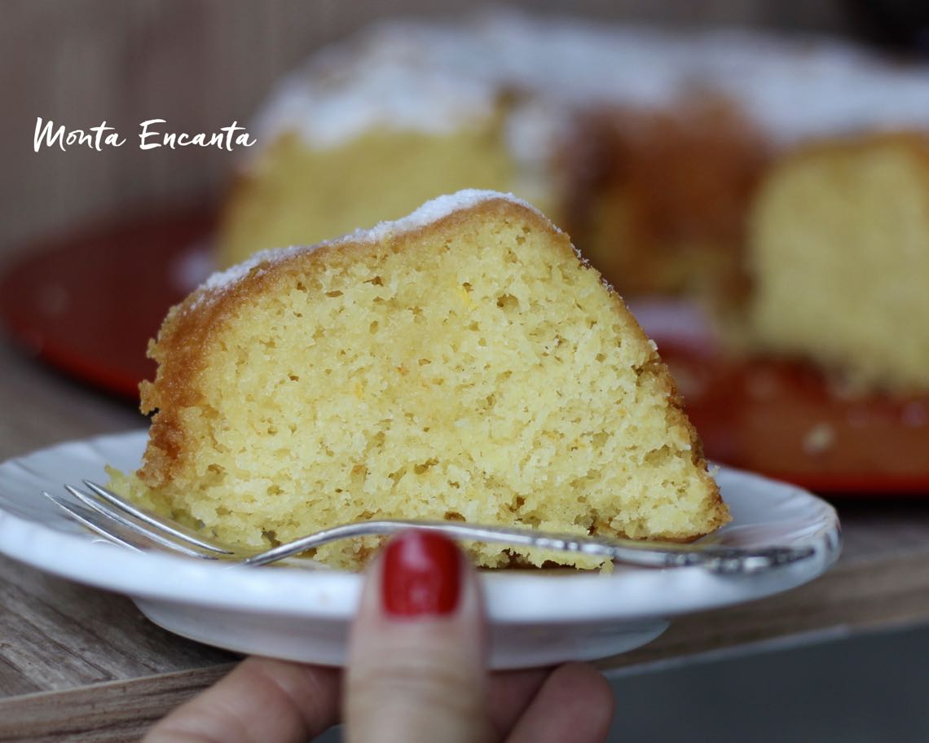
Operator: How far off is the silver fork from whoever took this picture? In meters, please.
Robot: 0.329
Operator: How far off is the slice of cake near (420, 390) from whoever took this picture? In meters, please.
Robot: 0.340
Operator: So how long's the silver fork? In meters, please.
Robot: 0.129
